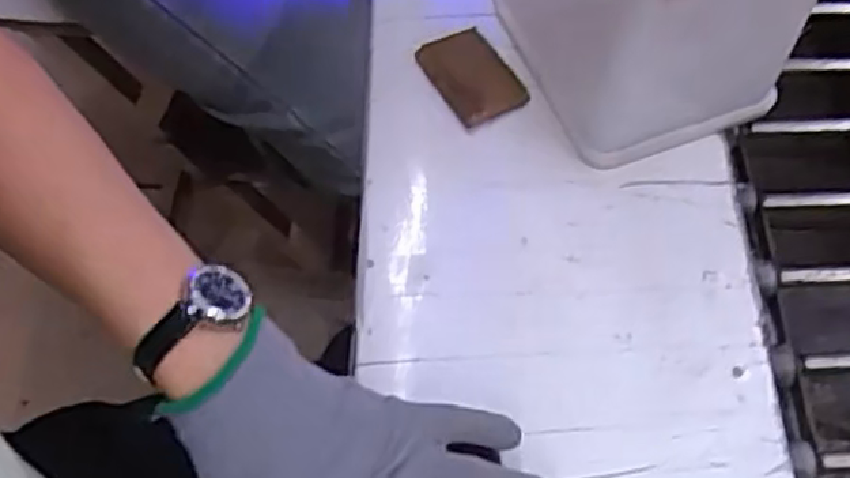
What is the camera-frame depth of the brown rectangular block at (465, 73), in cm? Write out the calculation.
Edges: (440, 37), (501, 118)
Actual size across the view ≈ 6.8 cm
Size in pixels = √((501 - 440)² + (118 - 37)²) = 101 px
Focal length ≈ 900 px
Distance = focal length × actual size / size in pixels = 900 × 6.8 / 101 = 60.6 cm
